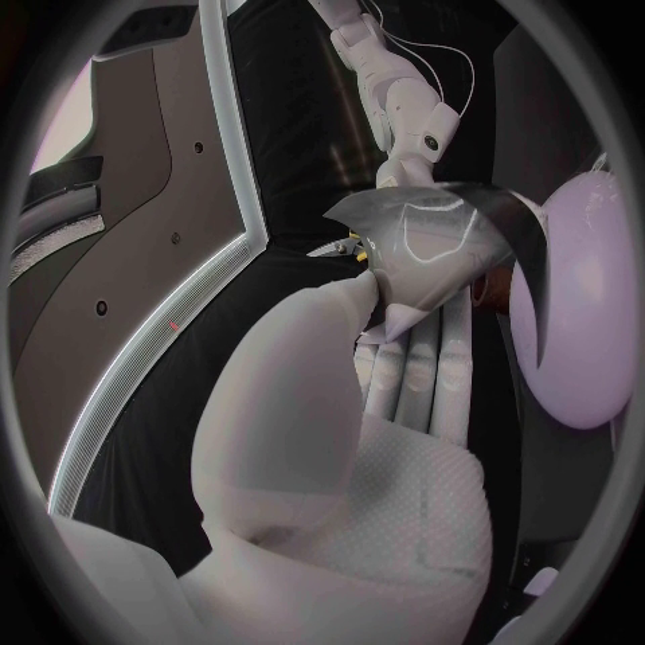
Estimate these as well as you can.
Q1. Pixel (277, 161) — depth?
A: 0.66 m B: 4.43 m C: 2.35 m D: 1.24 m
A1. D

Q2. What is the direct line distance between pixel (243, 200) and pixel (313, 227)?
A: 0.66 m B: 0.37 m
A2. A

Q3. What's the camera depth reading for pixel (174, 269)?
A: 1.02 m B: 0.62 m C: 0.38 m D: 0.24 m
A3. A

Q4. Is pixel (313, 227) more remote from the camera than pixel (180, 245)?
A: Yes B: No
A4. A

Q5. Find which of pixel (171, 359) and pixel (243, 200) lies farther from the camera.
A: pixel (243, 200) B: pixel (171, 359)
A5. A

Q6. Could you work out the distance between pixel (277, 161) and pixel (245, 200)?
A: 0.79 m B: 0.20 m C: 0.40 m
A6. C

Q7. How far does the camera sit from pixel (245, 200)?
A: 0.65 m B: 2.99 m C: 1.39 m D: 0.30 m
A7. C

